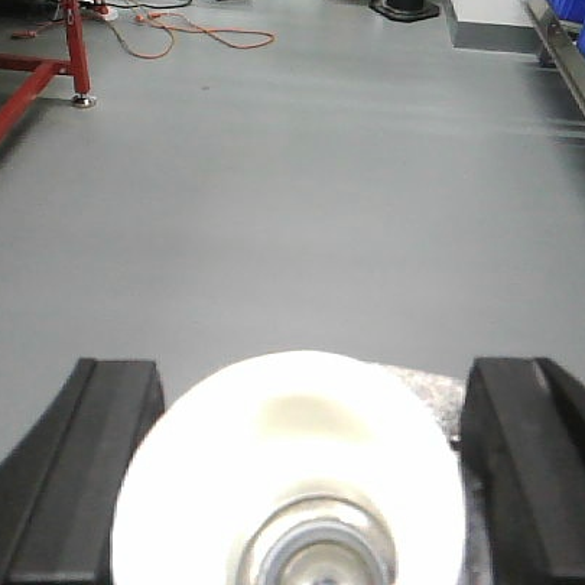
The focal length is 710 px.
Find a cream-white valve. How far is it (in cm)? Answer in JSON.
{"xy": [299, 468], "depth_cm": 11.5}
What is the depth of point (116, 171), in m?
2.07
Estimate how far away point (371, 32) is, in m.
2.95
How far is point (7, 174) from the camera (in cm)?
202.9
